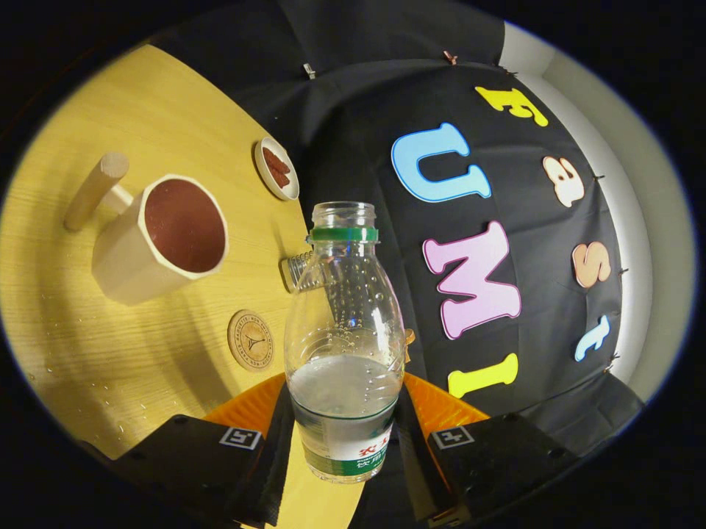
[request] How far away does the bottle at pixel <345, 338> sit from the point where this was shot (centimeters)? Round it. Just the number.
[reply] 9
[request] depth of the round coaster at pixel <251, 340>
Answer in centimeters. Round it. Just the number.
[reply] 29
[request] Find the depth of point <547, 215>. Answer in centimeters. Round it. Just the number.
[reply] 63
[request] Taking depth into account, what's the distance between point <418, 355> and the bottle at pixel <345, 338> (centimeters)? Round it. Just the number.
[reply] 69
